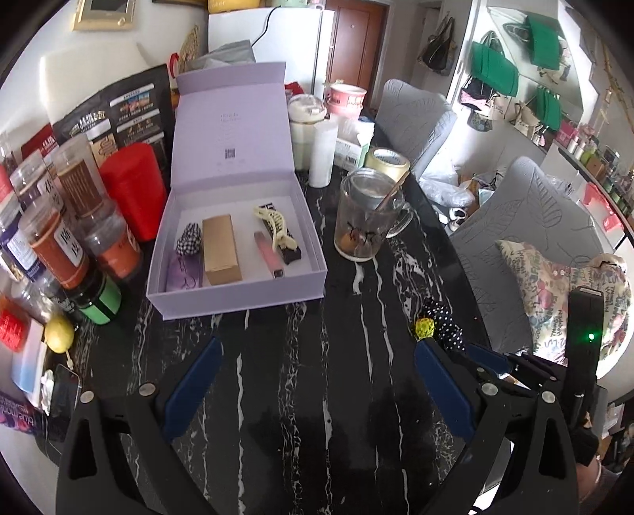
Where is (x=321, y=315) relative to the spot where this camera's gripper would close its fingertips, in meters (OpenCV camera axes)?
(0.008, 0.027, 0.179)

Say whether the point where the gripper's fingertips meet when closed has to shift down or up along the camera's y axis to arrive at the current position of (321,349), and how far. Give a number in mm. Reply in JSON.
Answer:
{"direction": "down", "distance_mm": 63}

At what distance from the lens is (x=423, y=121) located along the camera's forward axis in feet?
1.92

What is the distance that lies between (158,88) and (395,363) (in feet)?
1.90

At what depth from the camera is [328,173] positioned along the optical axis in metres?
0.46

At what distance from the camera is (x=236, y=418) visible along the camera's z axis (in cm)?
22.1

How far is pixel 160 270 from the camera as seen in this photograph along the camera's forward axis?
282 mm

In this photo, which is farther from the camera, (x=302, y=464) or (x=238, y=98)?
(x=238, y=98)

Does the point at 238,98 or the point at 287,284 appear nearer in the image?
the point at 287,284

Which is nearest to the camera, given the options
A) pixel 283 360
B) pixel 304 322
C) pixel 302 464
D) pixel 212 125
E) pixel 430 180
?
pixel 302 464

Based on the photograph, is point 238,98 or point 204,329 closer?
point 204,329

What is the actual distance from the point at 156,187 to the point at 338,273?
324 mm

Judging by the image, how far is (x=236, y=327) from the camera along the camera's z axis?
28.7 cm

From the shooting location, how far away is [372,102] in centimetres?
306.6

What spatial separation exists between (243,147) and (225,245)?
0.648 ft

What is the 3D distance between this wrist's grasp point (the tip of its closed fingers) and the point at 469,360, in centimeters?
14.9

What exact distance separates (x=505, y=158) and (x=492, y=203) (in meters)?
1.82

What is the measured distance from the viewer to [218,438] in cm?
20.3

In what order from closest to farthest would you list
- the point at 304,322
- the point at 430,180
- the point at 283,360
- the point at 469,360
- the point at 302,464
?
the point at 469,360, the point at 302,464, the point at 283,360, the point at 304,322, the point at 430,180

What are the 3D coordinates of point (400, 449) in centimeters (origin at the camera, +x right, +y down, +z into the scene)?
(9.8, 20.9, 21.1)

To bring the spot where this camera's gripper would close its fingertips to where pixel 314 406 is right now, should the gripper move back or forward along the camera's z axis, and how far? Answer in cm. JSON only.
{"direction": "forward", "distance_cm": 11.0}

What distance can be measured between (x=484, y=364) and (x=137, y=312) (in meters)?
0.43

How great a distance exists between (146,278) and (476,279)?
67.1 cm

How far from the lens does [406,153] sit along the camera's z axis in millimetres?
646

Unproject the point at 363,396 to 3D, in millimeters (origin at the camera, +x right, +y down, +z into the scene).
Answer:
(56, 149, 251)

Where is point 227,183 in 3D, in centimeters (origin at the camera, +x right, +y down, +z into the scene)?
(-15.3, -14.8, 38.6)

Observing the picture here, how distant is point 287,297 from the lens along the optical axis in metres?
0.30
